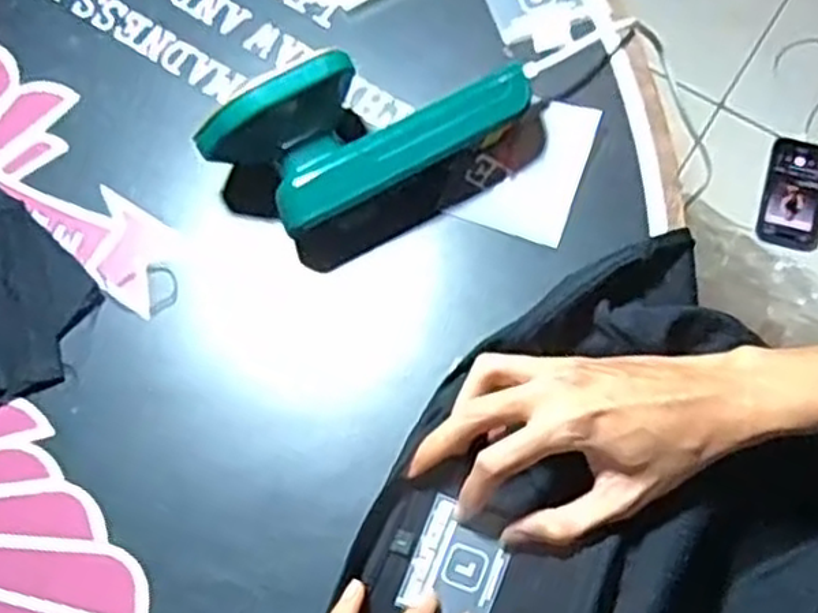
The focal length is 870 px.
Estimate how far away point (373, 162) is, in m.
0.47
